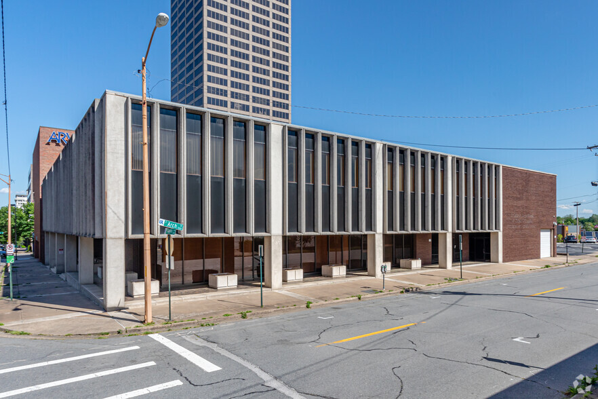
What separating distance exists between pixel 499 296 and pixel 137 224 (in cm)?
1752

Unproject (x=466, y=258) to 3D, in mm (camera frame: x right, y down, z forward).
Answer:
(17002, 5966, 38281)

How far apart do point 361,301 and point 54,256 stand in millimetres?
26642

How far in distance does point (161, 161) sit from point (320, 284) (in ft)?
37.8

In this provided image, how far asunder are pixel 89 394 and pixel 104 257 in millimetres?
8709

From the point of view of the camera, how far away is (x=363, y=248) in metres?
29.5

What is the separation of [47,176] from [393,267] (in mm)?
31465

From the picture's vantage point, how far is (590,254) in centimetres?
4922

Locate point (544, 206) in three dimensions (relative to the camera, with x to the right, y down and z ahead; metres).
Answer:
(26.62, 0.77, 40.88)

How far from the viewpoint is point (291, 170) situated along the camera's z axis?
835 inches

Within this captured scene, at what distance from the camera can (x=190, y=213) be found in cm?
1741

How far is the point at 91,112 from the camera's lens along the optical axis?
16594 millimetres

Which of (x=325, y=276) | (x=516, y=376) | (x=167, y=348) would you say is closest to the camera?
(x=516, y=376)

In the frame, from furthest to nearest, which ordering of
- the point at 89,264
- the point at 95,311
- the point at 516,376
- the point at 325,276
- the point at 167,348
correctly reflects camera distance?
1. the point at 325,276
2. the point at 89,264
3. the point at 95,311
4. the point at 167,348
5. the point at 516,376

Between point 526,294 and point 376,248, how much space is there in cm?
889

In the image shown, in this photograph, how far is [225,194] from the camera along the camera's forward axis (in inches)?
732

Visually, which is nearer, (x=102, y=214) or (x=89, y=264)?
(x=102, y=214)

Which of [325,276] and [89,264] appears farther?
[325,276]

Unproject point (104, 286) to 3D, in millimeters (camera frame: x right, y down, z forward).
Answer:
(-8086, 3586, 15609)

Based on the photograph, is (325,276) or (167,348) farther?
(325,276)

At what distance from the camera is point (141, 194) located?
16016mm

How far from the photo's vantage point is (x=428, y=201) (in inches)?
1121

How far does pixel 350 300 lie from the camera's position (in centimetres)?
1797
